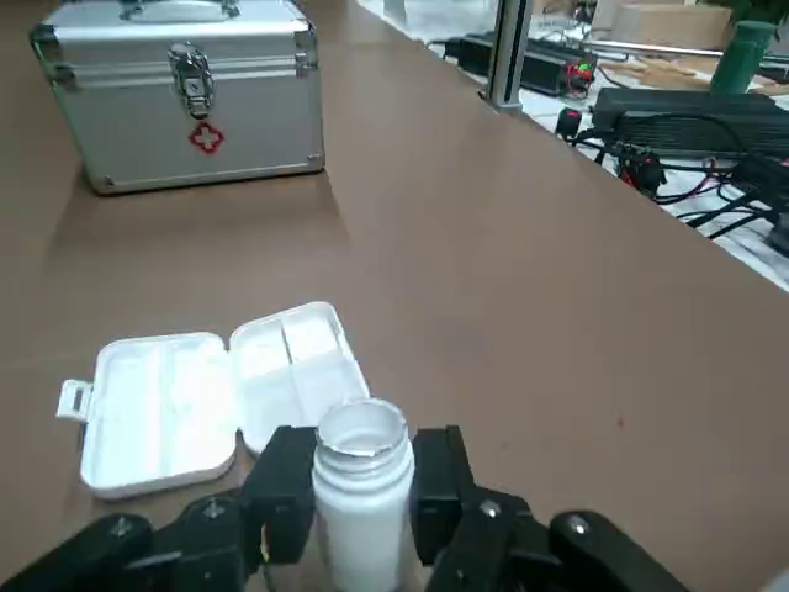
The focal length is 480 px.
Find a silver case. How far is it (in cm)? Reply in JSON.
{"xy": [102, 52], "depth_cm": 42.1}
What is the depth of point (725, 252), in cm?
45.9
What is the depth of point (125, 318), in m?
0.362
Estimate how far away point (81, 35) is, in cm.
41.3
